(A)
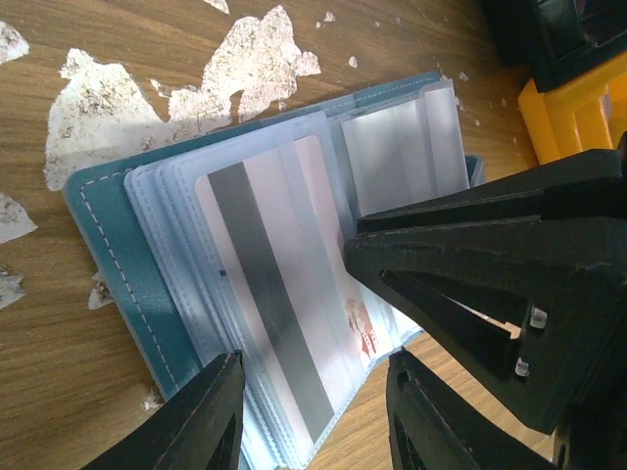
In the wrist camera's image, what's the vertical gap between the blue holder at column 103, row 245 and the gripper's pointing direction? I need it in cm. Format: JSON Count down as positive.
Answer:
{"down_cm": -3.3}
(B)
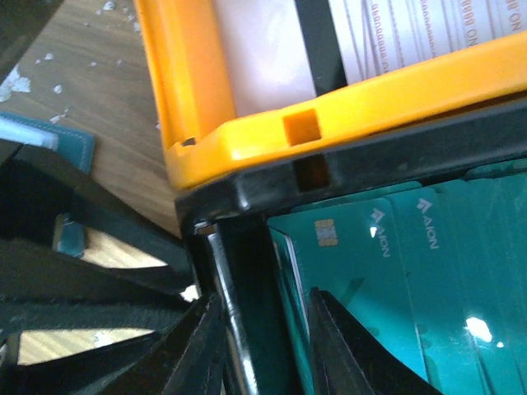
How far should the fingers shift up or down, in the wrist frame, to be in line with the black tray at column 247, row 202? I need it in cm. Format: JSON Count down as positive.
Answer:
{"down_cm": -4.1}
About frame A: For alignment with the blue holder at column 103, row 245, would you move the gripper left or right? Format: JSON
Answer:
{"result": "left"}
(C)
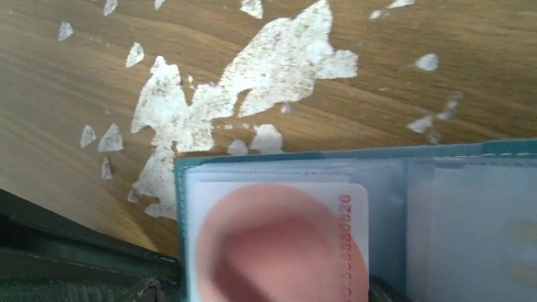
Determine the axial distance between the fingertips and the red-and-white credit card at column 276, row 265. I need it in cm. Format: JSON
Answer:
{"result_cm": 0.5}
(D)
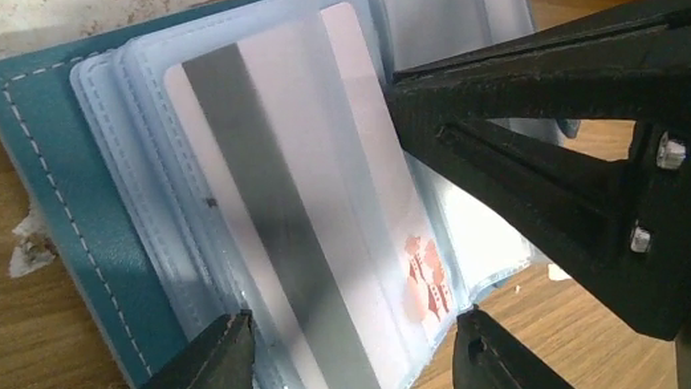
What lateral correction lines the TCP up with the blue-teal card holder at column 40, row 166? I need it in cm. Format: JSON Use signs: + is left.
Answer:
{"left_cm": 5.2}
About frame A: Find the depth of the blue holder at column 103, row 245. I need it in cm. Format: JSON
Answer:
{"result_cm": 8.8}
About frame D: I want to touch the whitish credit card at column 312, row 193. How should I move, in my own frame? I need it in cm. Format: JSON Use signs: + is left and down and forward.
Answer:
{"left_cm": 0.8, "down_cm": -1.9, "forward_cm": 2.3}
